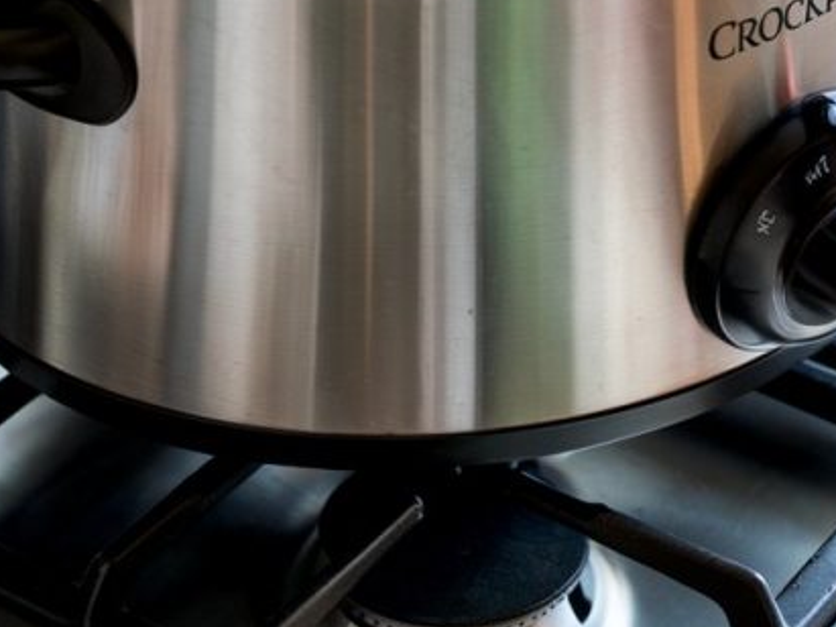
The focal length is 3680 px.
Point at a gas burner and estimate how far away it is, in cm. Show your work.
Pixel: (456, 583)
Opposite edges: (326, 550), (592, 593)
Span in pixels = √((592 - 326)² + (593 - 550)²) = 269 px
Physical span ≈ 7.9 cm
Depth = focal length × physical span / span in pixels = 3680 × 7.9 / 269 = 108.1 cm
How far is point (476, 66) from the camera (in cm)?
99.3
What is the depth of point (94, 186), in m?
1.030
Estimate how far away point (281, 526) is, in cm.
112.8
